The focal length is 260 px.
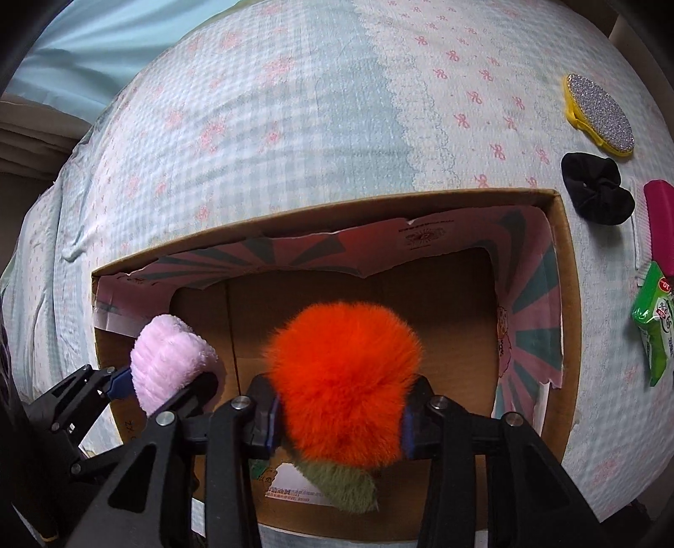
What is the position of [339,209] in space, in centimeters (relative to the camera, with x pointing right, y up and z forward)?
(0.1, 3.0, 9.5)

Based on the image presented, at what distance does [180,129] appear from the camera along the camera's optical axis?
24.8 centimetres

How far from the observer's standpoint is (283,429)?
0.260 feet

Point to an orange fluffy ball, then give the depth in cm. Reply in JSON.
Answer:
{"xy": [343, 379], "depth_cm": 7.8}

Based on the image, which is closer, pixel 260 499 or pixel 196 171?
pixel 260 499

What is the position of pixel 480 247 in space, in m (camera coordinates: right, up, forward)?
(0.096, 0.028, 0.155)

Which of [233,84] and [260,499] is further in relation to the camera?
[233,84]

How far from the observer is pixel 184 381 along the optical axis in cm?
11.6

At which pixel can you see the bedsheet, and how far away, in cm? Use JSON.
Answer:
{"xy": [294, 126], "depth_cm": 20.5}

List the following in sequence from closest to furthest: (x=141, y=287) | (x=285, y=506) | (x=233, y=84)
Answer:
(x=285, y=506)
(x=141, y=287)
(x=233, y=84)

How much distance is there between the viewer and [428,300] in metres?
0.173

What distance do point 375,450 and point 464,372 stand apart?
121 mm

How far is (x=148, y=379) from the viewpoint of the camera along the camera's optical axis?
11.3 centimetres

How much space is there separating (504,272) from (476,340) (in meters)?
0.053

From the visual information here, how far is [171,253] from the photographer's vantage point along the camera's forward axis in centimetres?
12.4

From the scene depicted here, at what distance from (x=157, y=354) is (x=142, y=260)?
63 mm

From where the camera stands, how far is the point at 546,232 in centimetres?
8.3

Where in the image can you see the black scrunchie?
(597, 192)

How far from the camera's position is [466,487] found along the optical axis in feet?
0.138

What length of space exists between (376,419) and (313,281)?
13.1 centimetres
